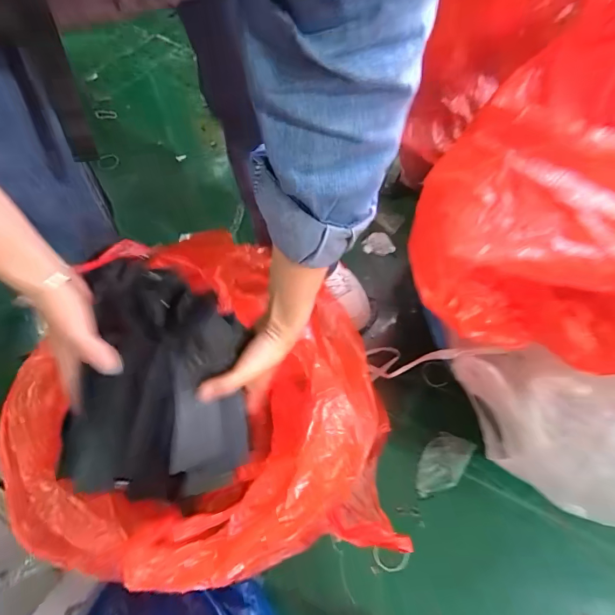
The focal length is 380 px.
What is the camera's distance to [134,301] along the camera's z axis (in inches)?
13.79

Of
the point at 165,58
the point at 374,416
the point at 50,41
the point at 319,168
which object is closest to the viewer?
the point at 319,168

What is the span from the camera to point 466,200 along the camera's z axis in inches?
13.39

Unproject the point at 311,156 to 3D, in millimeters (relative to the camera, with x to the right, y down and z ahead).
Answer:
(2, -102, 255)

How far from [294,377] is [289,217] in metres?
0.307

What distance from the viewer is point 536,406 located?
1.359 feet

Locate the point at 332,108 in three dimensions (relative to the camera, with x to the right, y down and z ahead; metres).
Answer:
(0.015, -0.124, 0.236)

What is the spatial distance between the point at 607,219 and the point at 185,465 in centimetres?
40.7

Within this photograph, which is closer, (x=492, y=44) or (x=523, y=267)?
(x=523, y=267)

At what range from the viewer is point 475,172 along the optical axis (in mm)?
346

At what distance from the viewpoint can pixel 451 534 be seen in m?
0.577

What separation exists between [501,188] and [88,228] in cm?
53.3

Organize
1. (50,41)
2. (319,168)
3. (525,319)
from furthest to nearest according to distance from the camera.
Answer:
1. (525,319)
2. (50,41)
3. (319,168)

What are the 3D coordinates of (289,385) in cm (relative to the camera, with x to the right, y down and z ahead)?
(-2.5, 11.2, 54.5)

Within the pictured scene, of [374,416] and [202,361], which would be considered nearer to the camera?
[202,361]

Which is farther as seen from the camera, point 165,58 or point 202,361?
point 165,58

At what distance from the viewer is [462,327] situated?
0.385m

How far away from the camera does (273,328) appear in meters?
0.372

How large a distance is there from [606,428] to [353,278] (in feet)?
1.402

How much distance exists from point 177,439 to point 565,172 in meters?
0.404

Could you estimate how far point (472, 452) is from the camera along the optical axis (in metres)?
0.592

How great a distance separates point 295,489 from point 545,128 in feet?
1.299

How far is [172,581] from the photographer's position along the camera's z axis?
0.334 metres
